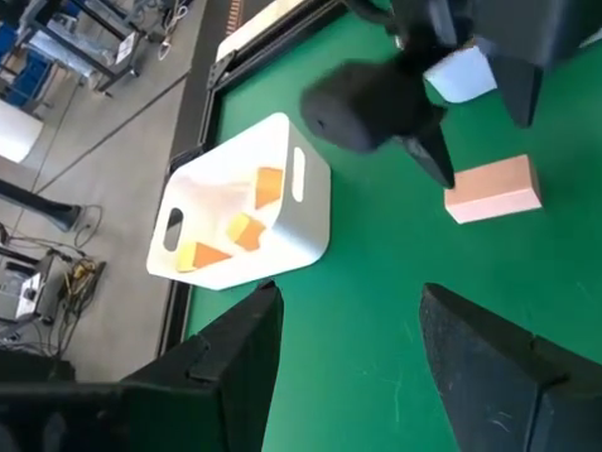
Operator: In pixel coordinates, is x of the orange-yellow block @ (245,229) minus x of the pale tan block @ (495,192) negative or positive? Return JSON.
Robot: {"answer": "negative"}
Operator: If the orange-yellow block @ (245,229) and the pale tan block @ (495,192) traded places, would the orange-yellow block @ (245,229) end up to the left or right of the pale tan block @ (495,192)? Return JSON.
Robot: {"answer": "right"}
